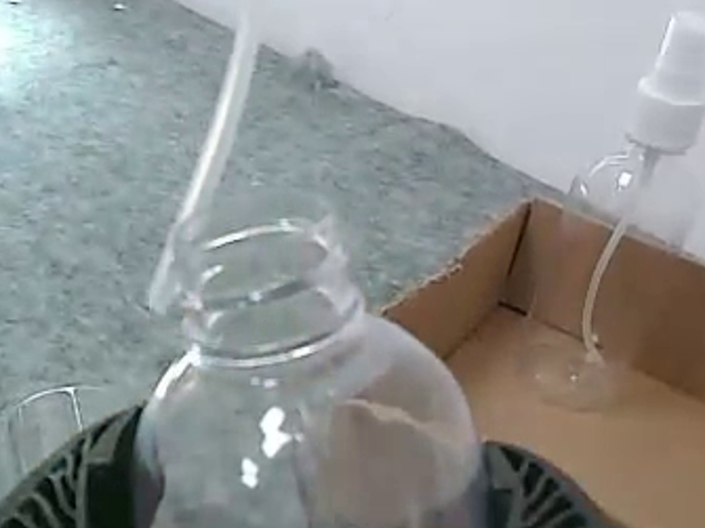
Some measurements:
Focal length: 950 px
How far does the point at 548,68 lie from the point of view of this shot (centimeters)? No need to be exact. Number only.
55
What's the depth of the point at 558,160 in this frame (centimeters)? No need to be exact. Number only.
57
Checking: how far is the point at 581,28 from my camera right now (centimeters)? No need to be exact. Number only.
53
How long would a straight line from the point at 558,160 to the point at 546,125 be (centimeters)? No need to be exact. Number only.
2
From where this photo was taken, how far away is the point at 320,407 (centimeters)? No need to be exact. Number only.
11
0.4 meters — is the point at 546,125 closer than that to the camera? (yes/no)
no
